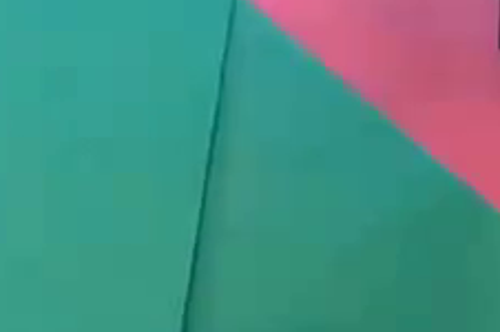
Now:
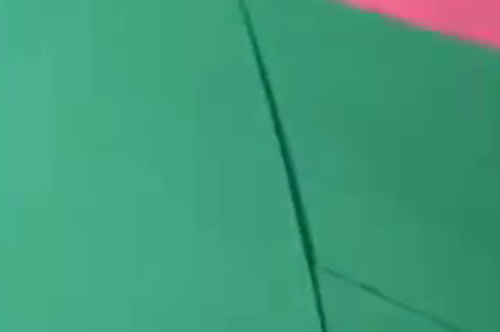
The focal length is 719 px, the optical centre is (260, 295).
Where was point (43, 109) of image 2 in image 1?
out of view
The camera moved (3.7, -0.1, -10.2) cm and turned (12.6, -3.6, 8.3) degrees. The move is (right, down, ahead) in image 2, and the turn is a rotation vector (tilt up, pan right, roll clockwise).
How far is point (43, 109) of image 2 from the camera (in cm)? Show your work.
Match in image 1: out of view, so can't triangulate
Depth ≈ 27.3 cm
